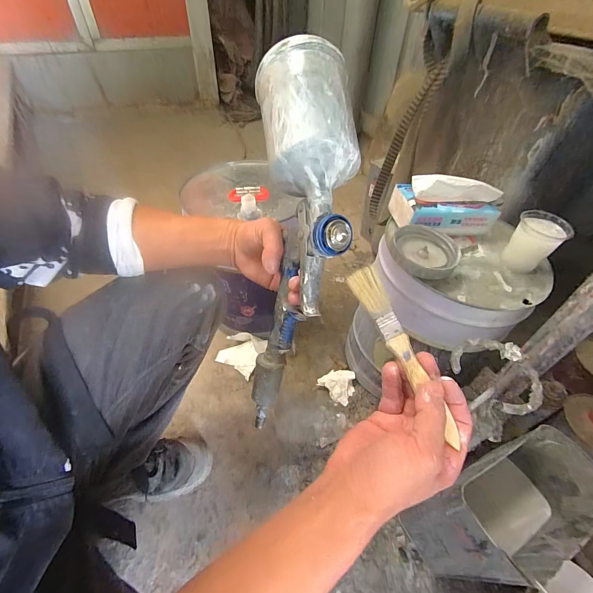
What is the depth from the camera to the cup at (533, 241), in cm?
49.3
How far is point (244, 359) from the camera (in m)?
0.75
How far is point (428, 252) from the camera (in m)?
0.47
